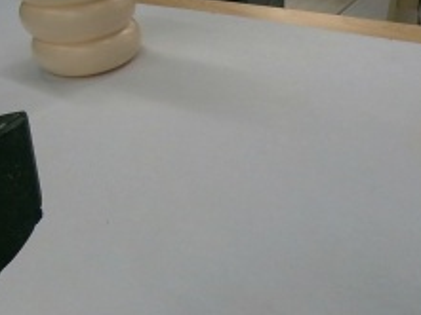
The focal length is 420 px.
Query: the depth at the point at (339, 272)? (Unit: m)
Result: About 0.192 m.
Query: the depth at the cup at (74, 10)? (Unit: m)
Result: About 0.332 m.
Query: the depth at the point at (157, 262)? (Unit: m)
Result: About 0.205 m.
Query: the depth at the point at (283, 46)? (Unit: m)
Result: About 0.394 m.
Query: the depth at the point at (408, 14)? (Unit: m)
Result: About 1.419 m.
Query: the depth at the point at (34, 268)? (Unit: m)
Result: About 0.207 m.
